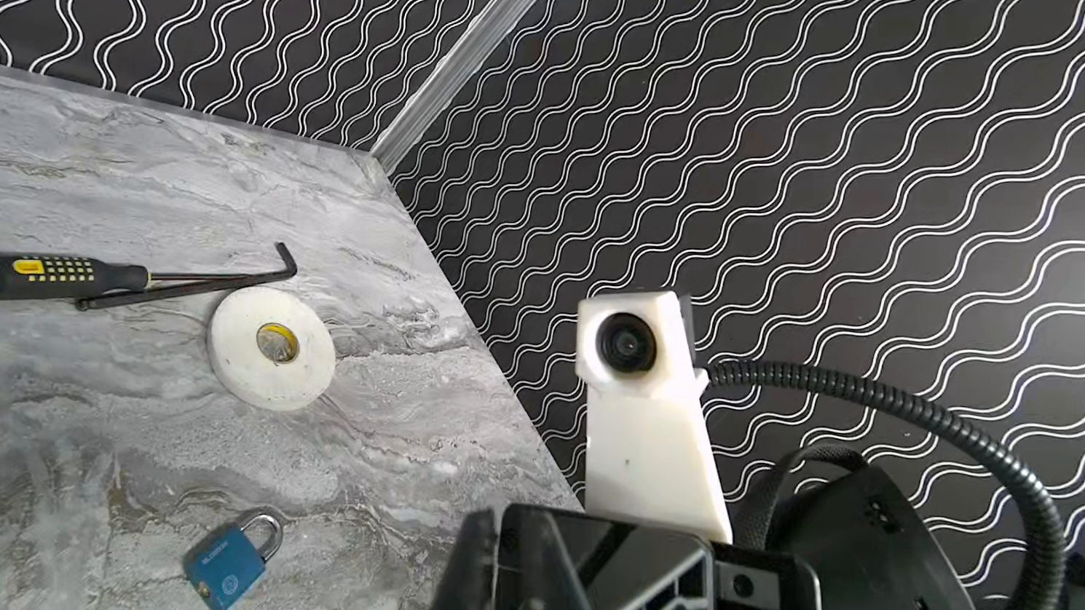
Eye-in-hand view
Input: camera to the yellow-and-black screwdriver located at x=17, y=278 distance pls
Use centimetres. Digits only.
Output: 31.9
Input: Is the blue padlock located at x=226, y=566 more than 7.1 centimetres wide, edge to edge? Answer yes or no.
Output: no
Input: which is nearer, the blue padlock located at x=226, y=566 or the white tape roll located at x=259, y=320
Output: blue padlock
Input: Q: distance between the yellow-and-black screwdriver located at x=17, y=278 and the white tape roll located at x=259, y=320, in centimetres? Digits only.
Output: 16.9
